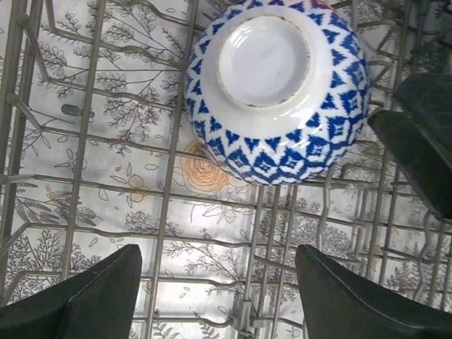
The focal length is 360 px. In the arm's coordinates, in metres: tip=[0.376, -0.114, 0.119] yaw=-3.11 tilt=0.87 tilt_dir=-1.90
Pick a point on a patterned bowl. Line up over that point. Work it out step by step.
Patterned bowl: at (276, 86)
Spot straight below the gripper: (166, 221)
Gap right in the image: about 0.037 m
Gap up in the image: about 0.074 m
Image right, in the arm's axes = (cos(yaw), sin(yaw)) = (cos(-3.11), sin(-3.11)) = (-1.000, -0.032)
Image up, in the arm's axes = (-sin(yaw), cos(yaw)) = (0.032, -1.000)
Move = gap right * image right + gap up * image up = 0.037 * (-1.000, -0.032) + 0.074 * (0.032, -1.000) = (-0.035, -0.075) m
New position = tip + move = (0.376, -0.114) + (-0.035, -0.075) = (0.341, -0.189) m
Length of the move = sqrt((-0.035)^2 + (-0.075)^2) = 0.083 m
Lined up to begin with (within 0.02 m)? 0.083 >= 0.02, so no
